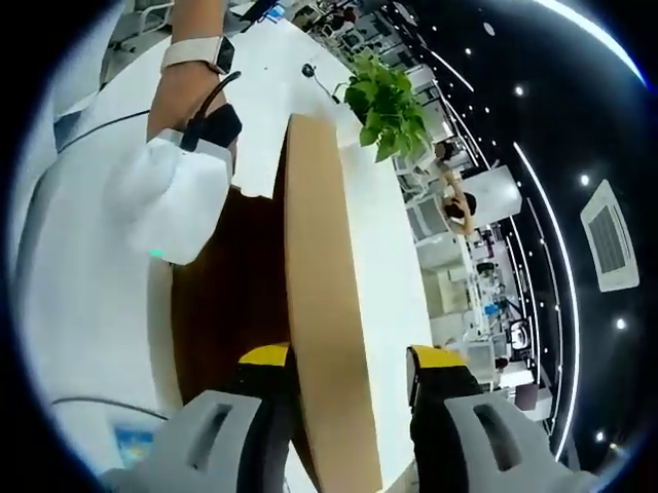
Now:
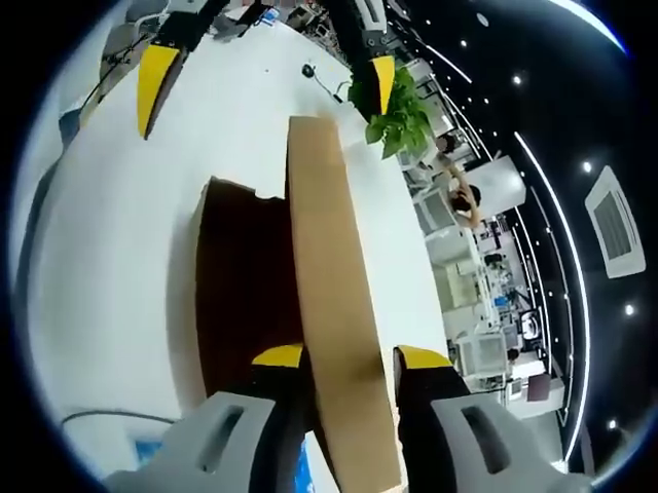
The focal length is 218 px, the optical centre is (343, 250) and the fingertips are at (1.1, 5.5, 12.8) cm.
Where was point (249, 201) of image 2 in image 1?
[235, 199]
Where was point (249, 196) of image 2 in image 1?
[234, 194]
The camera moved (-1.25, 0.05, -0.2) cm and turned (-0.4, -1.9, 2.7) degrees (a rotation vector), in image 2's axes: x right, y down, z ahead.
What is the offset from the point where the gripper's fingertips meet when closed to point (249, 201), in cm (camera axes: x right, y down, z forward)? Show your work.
Match in image 1: (235, 199)
Lens distortion: too large to triangulate
Depth ~ 24.2 cm
Right of the camera ~ -11.4 cm
Down from the camera ~ -5.9 cm
From the fingertips = (right, down, depth) - fingertips = (-11.4, -5.9, 24.2) - (1.1, 5.5, 12.8) = (-12.5, -11.4, 11.4) cm
If I closed now, would that point be between the fingertips? no
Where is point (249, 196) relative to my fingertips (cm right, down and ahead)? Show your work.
Match in image 1: (234, 194)
Lens distortion: too large to triangulate
Depth ~ 23.8 cm
Right of the camera ~ -11.3 cm
Down from the camera ~ -6.5 cm
From the fingertips = (right, down, depth) - fingertips = (-11.3, -6.5, 23.8) - (1.1, 5.5, 12.8) = (-12.4, -12.0, 11.0) cm
If I closed now, would that point be between the fingertips? no
